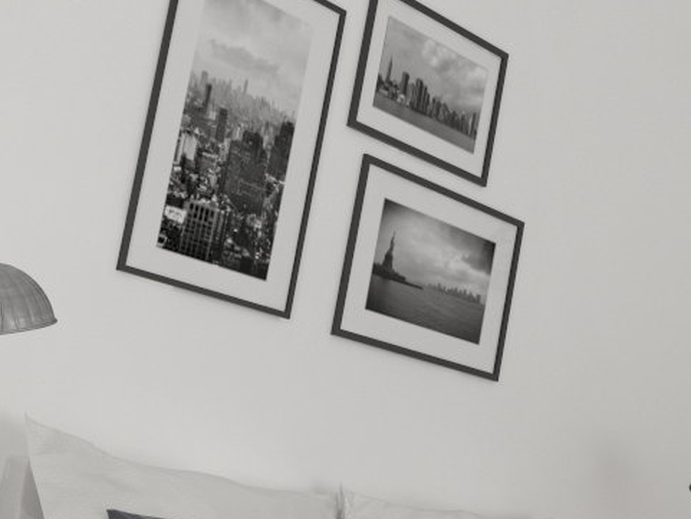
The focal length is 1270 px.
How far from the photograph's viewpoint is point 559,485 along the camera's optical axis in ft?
13.4

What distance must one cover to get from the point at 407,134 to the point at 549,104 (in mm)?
677

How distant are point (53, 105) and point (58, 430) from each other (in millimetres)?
690

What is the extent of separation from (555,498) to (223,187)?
168 cm

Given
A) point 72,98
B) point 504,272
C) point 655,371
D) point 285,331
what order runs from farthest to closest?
1. point 655,371
2. point 504,272
3. point 285,331
4. point 72,98

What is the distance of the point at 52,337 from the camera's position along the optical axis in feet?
8.84

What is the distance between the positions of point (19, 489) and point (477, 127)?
1.79 m

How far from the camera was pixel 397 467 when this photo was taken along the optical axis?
3519mm

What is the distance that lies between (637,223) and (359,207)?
137 cm

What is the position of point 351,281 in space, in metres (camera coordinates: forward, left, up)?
(3.36, -0.01, -0.06)

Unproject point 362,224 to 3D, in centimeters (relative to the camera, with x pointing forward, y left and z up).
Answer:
(339, -4, 9)

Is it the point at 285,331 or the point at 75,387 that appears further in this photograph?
the point at 285,331

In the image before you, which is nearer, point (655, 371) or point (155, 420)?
point (155, 420)

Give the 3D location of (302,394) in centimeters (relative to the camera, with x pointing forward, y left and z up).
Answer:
(325, 11, -34)

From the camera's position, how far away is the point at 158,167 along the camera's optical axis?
114 inches

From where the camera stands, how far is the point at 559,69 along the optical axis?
4.03m

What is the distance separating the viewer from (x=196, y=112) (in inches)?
117

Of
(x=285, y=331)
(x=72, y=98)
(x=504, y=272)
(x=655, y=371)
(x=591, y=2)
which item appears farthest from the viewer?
(x=655, y=371)

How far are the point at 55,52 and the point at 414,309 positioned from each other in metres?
1.31

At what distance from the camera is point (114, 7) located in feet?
9.18

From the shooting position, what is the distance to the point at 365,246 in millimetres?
3395

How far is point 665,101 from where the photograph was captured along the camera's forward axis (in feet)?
14.7
